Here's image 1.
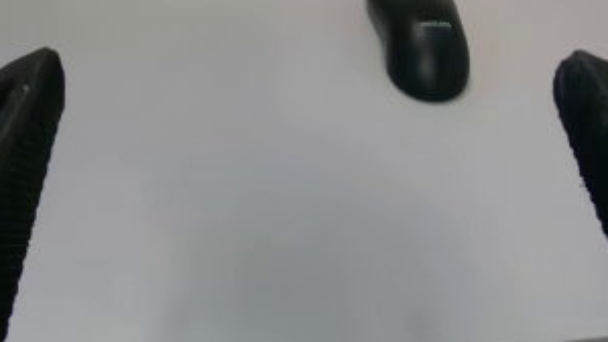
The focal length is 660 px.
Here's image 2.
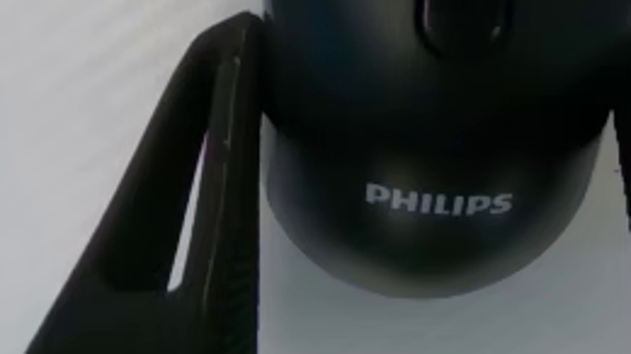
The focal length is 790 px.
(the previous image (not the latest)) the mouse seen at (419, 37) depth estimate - 41.8 cm
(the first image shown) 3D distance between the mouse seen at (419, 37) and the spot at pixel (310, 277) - 17.5 cm
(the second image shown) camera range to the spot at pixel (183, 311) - 7.9 cm
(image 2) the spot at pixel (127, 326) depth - 7.9 cm
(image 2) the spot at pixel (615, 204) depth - 14.5 cm
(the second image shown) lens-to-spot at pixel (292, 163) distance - 11.5 cm
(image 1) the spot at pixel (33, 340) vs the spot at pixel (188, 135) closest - the spot at pixel (33, 340)
